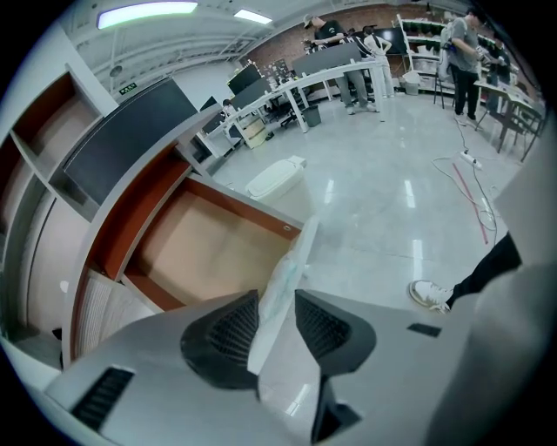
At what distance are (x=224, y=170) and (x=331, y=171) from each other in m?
2.467

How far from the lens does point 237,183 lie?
1.940 metres

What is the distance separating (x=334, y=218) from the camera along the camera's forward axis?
2.734 feet

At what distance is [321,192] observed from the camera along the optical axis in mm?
1017

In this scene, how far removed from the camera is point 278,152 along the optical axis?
1.914 metres

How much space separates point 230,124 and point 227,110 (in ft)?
1.032

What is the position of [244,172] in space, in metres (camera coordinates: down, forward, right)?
(-0.831, 2.075, -0.566)

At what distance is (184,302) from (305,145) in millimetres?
1988

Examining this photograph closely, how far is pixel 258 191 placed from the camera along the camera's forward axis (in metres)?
0.585

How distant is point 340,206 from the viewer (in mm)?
857

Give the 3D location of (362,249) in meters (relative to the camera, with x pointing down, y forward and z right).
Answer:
(0.147, 0.633, 0.458)

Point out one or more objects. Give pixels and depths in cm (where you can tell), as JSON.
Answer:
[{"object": "thin white packet", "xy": [284, 271]}, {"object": "open wooden drawer", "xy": [205, 249], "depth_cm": 20.0}]

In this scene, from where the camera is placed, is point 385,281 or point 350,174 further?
point 350,174

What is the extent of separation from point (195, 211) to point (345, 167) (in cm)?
122.3

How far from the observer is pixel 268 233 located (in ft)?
0.791

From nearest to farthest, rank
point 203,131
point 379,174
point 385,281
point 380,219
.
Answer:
point 385,281 < point 380,219 < point 379,174 < point 203,131

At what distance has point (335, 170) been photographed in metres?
1.091

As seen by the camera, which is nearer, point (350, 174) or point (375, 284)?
point (375, 284)
